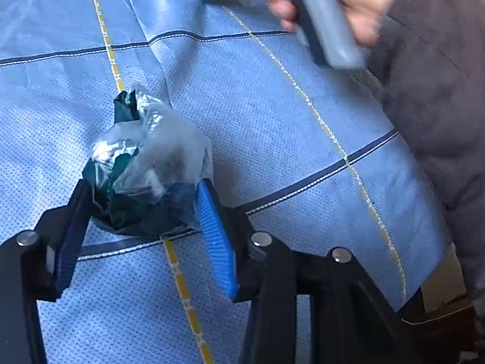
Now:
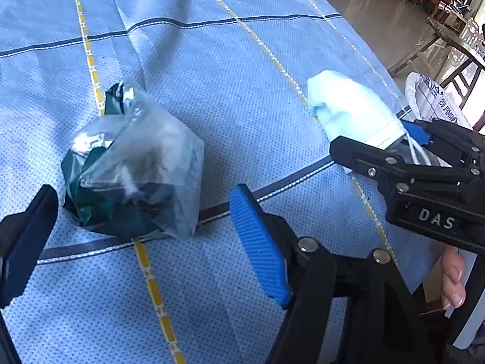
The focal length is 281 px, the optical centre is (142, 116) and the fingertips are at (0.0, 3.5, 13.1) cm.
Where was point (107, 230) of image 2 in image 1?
[140, 228]
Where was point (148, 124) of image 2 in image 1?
[169, 130]
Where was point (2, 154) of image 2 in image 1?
[31, 156]
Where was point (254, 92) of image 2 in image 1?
[268, 103]
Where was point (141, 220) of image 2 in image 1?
[169, 218]
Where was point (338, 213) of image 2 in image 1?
[346, 216]
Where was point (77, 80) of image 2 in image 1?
[103, 86]
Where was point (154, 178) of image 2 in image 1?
[178, 179]
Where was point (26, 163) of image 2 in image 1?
[56, 164]
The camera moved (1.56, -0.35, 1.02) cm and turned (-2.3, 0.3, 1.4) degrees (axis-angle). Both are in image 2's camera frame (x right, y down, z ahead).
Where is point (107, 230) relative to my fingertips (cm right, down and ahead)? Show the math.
In image 1: (140, 228)
Lens distortion: too large to triangulate
Depth by eye ≈ 11.8 cm
Right of the camera ≈ -1.6 cm
Down from the camera ≈ 5.1 cm
From the fingertips = (right, down, depth) - fingertips = (-1.6, 5.1, 11.8) - (0.0, 3.5, 13.1) = (-1.6, 1.6, -1.3) cm
Is that point where the fingertips would close? maybe
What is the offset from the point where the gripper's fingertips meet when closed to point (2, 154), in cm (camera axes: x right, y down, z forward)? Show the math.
In image 1: (31, 156)
Lens distortion: too large to triangulate
Depth by eye ≈ 15.4 cm
Right of the camera ≈ -8.5 cm
Down from the camera ≈ 2.3 cm
From the fingertips = (right, down, depth) - fingertips = (-8.5, 2.3, 15.4) - (0.0, 3.5, 13.1) = (-8.5, -1.2, 2.3) cm
Is that point where the fingertips would close? no
